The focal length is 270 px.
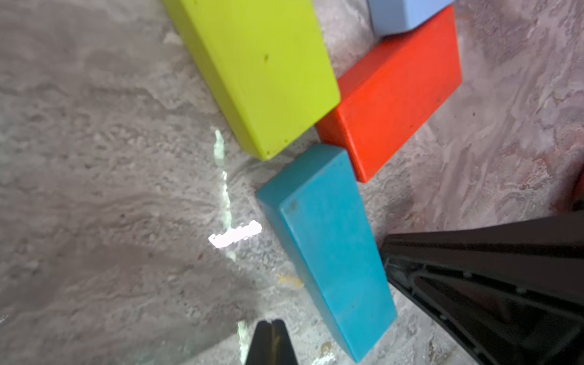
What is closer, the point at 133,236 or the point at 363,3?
the point at 133,236

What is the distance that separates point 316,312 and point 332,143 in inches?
2.86

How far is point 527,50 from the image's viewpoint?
0.168m

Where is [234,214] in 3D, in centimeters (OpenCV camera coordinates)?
(-1.9, 0.9, 8.6)

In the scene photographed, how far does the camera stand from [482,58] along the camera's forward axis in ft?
0.474

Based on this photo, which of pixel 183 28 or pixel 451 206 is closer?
pixel 183 28

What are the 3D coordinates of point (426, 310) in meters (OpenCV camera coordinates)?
(0.059, 0.053, 0.125)

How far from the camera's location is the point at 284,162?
0.303ft

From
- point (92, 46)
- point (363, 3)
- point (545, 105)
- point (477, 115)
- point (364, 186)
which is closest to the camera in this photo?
point (92, 46)

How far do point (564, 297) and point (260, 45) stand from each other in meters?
0.115

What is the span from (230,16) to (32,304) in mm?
79

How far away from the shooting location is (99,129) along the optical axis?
2.38 inches

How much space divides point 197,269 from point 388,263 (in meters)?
0.085

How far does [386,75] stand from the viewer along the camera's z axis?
0.288 feet

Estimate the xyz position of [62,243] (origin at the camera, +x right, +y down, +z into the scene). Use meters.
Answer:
(-0.056, 0.014, 0.062)

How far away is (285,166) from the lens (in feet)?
0.305

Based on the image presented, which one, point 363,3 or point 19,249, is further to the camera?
point 363,3

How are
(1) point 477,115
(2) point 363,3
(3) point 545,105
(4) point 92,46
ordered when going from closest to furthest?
1. (4) point 92,46
2. (2) point 363,3
3. (1) point 477,115
4. (3) point 545,105

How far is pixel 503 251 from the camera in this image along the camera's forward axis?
0.369 ft

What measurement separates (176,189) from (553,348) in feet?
0.458

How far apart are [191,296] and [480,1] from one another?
170mm

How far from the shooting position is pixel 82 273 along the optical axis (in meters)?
0.066

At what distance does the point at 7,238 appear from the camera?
2.18 inches
